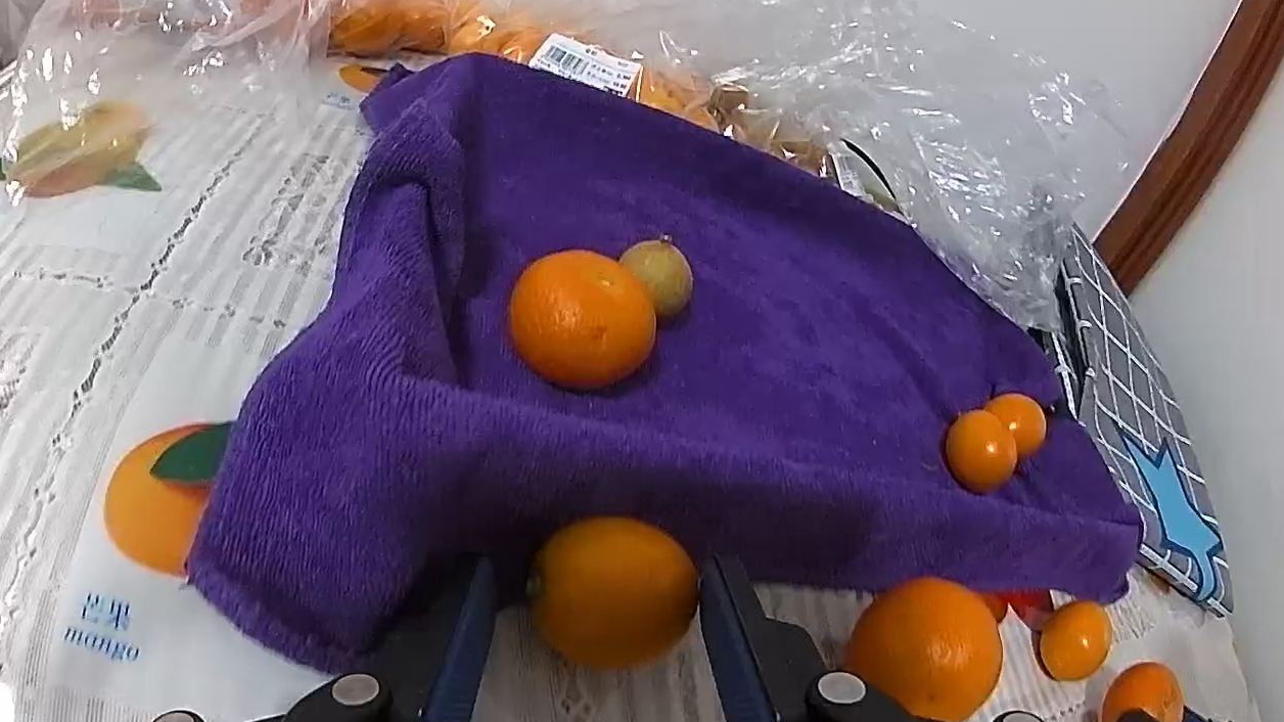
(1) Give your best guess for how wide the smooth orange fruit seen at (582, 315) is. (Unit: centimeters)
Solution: 4.0 cm
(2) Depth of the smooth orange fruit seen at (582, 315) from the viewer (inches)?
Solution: 6.3 in
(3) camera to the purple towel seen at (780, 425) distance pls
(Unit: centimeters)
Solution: 20.5 cm
